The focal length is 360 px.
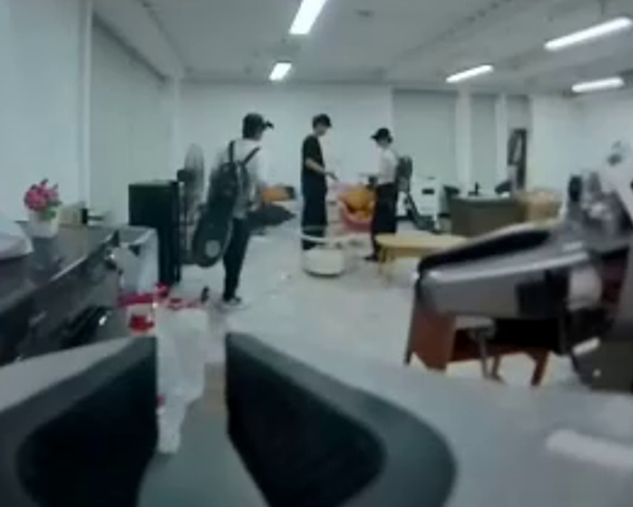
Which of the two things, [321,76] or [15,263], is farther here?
[321,76]

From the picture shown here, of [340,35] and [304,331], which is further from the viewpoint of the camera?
[340,35]

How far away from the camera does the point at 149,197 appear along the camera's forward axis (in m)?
2.835

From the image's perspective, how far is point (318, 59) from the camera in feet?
15.388

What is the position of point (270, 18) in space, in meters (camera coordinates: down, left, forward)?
(-2.503, 0.347, 3.428)

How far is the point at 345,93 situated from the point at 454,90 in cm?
175.0

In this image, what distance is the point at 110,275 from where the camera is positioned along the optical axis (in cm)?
84.5

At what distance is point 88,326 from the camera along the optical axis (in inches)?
28.13

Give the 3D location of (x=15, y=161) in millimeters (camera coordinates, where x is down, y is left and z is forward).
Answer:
(-380, 1392, 1280)

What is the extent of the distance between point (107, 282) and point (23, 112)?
4.059 ft

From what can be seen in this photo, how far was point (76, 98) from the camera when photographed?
1.863 metres

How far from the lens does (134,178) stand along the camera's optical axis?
3.705 meters

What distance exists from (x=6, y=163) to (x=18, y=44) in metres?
0.620

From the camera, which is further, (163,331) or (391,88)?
(391,88)

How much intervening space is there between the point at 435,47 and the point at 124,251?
15.226ft

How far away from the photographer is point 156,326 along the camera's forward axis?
1.193 meters

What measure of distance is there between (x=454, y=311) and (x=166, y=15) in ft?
13.365

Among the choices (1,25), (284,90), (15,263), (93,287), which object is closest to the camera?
(15,263)

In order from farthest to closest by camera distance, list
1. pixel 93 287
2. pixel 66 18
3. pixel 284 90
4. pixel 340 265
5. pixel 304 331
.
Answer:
pixel 284 90, pixel 340 265, pixel 304 331, pixel 66 18, pixel 93 287

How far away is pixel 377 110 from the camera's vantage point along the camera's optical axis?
526.5cm

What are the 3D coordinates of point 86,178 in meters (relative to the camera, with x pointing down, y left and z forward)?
(-0.457, 1.514, 2.064)

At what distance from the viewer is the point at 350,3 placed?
3.165 meters

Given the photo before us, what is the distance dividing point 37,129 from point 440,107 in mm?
5462
